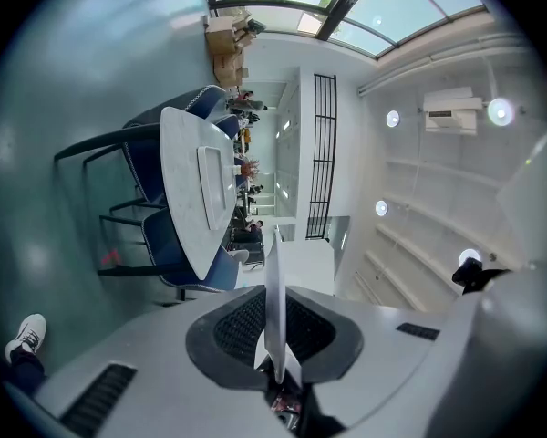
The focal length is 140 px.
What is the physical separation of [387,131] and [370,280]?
5709 mm

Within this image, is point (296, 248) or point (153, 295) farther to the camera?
point (296, 248)

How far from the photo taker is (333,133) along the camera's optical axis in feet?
12.74

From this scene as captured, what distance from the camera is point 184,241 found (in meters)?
0.38

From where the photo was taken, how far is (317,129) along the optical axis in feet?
12.49

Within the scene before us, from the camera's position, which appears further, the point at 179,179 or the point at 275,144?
the point at 275,144

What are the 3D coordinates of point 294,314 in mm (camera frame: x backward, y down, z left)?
(-80, 63, -14)

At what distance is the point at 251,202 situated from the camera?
610.5 centimetres

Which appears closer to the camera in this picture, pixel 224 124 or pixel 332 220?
pixel 224 124

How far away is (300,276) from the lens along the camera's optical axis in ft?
10.86

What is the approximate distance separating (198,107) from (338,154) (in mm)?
4828

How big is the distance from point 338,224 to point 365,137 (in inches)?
135.72

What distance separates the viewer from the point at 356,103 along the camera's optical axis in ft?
11.31

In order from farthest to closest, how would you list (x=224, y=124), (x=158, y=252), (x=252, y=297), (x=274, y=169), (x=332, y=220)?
(x=274, y=169)
(x=332, y=220)
(x=224, y=124)
(x=158, y=252)
(x=252, y=297)

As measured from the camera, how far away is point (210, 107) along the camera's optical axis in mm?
543

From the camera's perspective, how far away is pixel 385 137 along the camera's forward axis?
144.66 inches

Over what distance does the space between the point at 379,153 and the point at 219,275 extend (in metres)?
6.00

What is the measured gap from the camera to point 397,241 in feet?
12.18

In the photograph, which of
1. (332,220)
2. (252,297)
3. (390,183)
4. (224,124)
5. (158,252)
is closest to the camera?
(252,297)

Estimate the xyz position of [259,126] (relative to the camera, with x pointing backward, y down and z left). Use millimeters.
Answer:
(-5414, -4122, 609)

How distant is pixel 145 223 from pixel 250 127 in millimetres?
6303

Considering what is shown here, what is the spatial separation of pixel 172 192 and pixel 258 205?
19.509ft

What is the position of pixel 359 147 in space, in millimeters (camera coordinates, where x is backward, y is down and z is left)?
(-4070, -2497, -3031)
